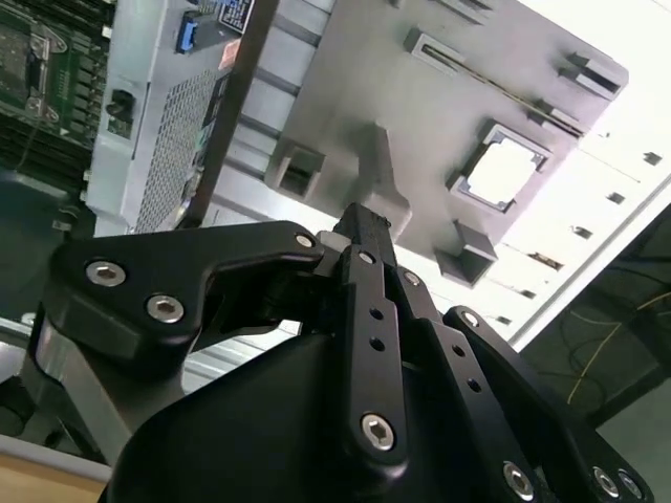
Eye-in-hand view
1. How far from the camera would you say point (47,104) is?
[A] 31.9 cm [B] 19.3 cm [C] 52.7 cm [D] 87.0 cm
A
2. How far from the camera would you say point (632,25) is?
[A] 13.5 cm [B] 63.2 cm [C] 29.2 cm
C
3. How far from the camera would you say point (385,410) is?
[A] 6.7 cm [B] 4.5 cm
A
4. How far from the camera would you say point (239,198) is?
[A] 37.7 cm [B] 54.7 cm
A
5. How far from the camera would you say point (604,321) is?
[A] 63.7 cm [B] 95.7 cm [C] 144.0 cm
C
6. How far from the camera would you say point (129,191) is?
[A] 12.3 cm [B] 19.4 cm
B
